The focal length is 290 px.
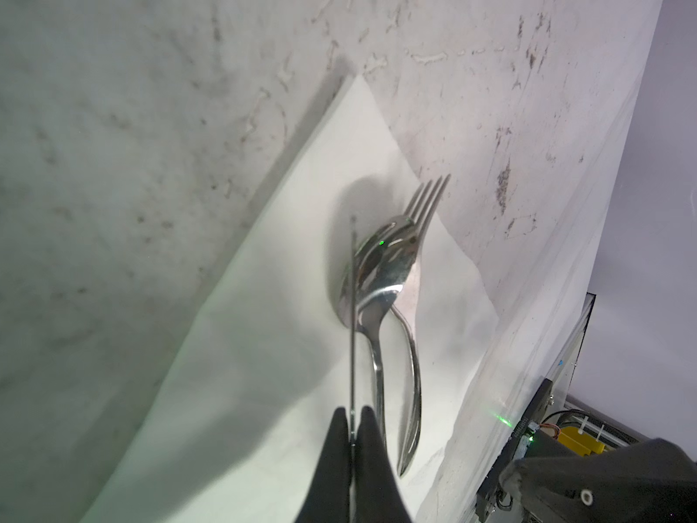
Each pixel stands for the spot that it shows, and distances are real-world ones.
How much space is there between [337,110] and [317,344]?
0.229 feet

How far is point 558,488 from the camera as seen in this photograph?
12.9 centimetres

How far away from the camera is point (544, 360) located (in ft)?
1.28

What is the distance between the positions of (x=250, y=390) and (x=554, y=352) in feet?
1.58

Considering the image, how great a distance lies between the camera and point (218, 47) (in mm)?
62

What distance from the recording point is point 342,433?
8.1cm

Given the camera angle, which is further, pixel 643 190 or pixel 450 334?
pixel 643 190

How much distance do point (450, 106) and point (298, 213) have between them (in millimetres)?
78

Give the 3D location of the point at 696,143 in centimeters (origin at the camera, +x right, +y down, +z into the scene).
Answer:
(44.5, -14.1, 36.1)

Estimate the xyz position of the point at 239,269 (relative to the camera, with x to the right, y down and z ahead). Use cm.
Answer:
(-2.8, 0.2, 7.7)

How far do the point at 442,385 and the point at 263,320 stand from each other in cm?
13.7

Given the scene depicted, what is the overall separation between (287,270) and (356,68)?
0.06 meters

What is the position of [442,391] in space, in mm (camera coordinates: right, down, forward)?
(59, 76, 182)

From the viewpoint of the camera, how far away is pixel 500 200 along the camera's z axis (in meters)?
0.17

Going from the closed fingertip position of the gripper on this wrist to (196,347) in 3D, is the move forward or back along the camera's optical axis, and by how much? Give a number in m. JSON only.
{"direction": "back", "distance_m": 0.019}

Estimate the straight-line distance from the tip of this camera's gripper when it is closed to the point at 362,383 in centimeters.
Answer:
3.0

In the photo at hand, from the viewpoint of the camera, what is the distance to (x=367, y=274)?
0.309 ft

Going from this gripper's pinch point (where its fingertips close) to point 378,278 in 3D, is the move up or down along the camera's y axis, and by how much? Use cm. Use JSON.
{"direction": "up", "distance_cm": 4.5}

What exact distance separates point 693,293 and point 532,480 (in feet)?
1.82

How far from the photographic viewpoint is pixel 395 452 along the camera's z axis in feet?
0.53

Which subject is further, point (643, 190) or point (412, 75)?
point (643, 190)

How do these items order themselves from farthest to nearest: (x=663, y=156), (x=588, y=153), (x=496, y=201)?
(x=663, y=156) > (x=588, y=153) > (x=496, y=201)

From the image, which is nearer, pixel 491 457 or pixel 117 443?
pixel 117 443

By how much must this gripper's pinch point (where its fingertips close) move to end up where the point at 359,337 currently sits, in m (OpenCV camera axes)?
(0.003, -0.022, 0.020)

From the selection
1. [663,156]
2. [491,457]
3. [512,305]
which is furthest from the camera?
[663,156]

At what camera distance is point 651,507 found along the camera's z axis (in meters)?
0.12

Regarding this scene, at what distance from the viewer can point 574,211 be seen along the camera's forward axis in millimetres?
290
